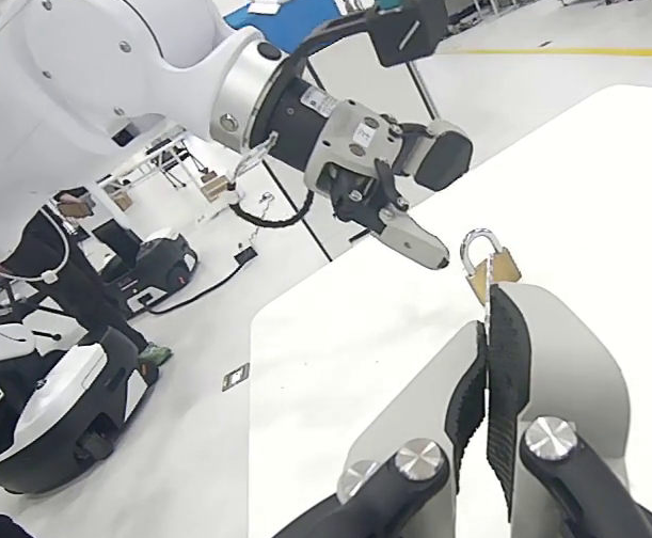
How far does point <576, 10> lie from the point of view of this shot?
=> Point <576, 10> sits about 480 cm away.
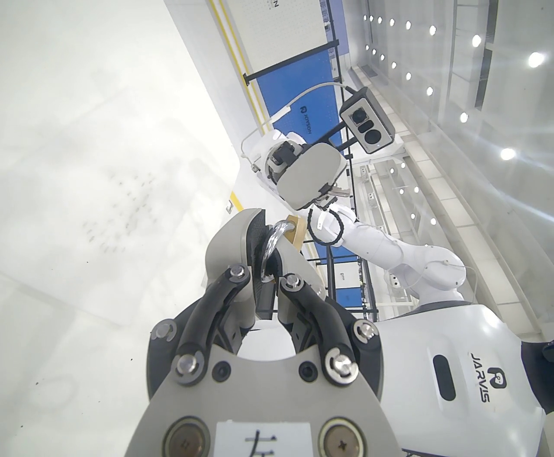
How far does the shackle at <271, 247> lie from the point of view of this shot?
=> The shackle at <271, 247> sits about 12 cm away.
